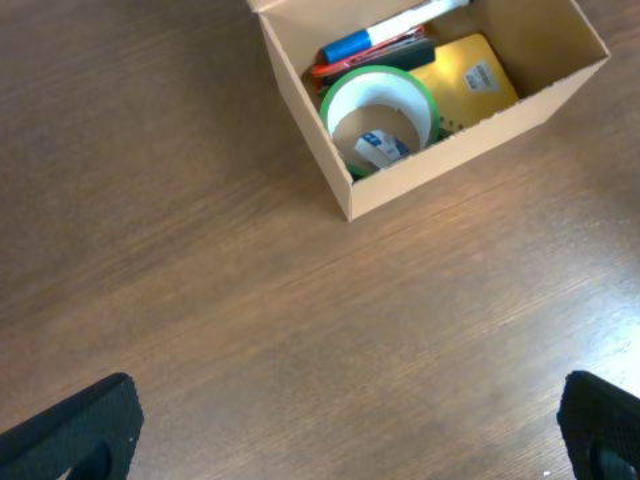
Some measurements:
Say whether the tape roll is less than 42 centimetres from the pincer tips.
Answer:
Yes.
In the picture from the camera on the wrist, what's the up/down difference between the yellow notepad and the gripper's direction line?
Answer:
3.4 centimetres up relative to the gripper axis.
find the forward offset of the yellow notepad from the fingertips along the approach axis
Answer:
31.2 centimetres more.
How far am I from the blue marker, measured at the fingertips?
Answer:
roughly 32.4 centimetres
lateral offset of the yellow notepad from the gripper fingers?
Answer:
Probably 9.2 centimetres right.
